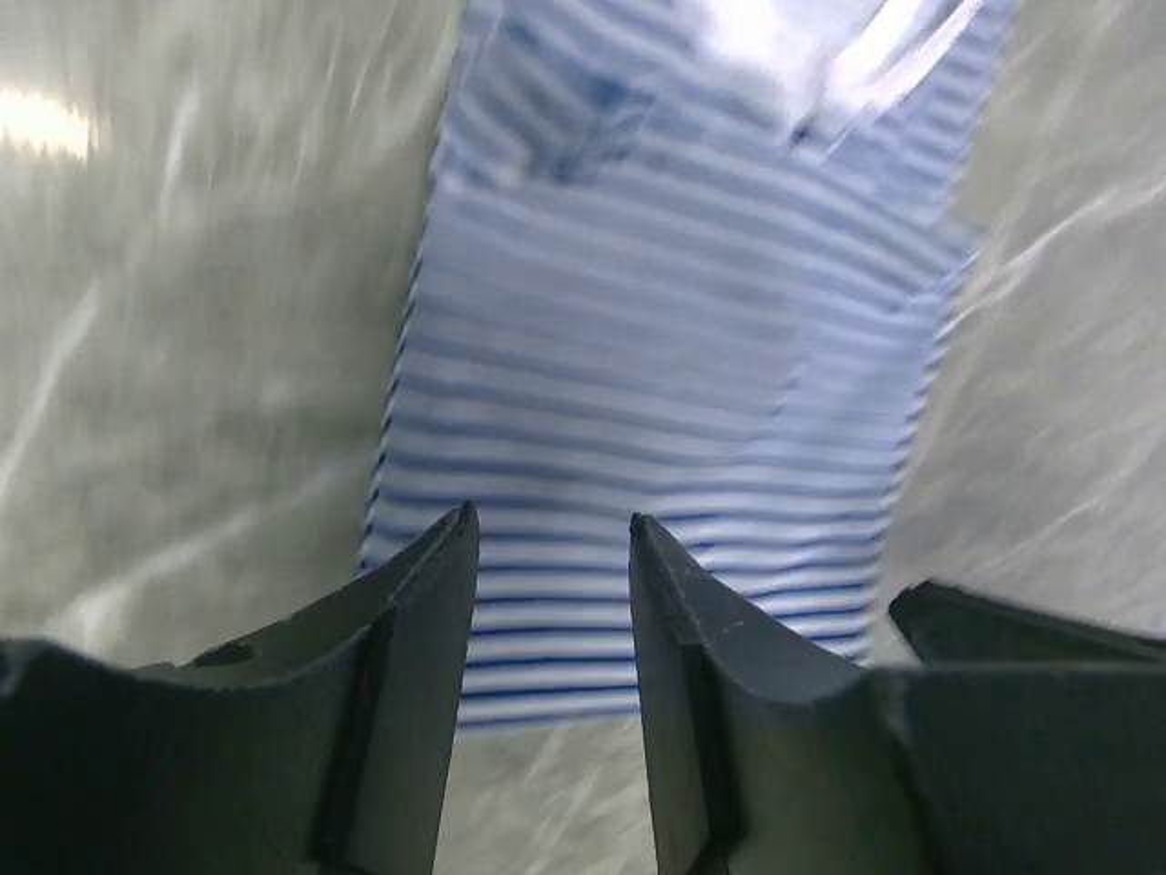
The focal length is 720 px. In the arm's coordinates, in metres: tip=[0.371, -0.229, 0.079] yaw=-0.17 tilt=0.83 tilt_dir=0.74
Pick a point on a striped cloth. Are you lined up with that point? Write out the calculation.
Striped cloth: at (675, 318)
Going straight down, the gripper lands at: (435, 457)
Error right in the picture: about 0.082 m
Error up in the picture: about 0.035 m
Picture right, in the arm's axes = (cos(yaw), sin(yaw)) = (cos(-0.17), sin(-0.17)) = (0.986, -0.169)
Picture up, in the arm's axes = (-sin(yaw), cos(yaw)) = (0.169, 0.986)
Move = error right * picture right + error up * picture up = 0.082 * (0.986, -0.169) + 0.035 * (0.169, 0.986) = (0.087, 0.021) m
New position = tip + move = (0.371, -0.229) + (0.087, 0.021) = (0.458, -0.208) m
Length of the move = sqrt(0.087^2 + 0.021^2) = 0.089 m
Lined up (within 0.02 m)? 0.089 >= 0.02, so no
